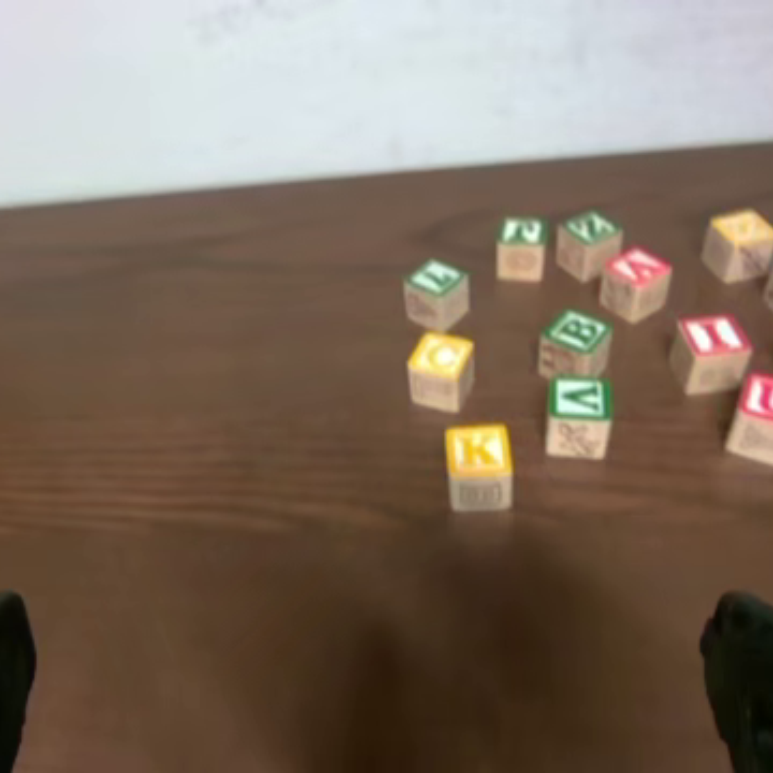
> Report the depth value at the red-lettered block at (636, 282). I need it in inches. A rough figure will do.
Approximately 16in.
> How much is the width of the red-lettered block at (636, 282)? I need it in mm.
About 39mm across.
